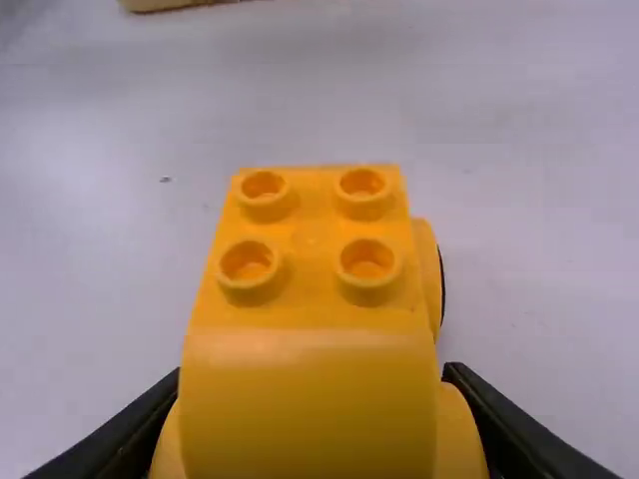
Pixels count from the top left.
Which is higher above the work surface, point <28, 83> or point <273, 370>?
point <273, 370>

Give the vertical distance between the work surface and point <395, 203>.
5.4 cm

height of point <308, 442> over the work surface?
4.9 cm

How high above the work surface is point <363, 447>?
4.8 cm

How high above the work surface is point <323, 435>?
5.0 cm

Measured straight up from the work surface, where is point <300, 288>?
5.6 cm

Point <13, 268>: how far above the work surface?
0.0 cm

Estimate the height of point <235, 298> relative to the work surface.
5.8 cm

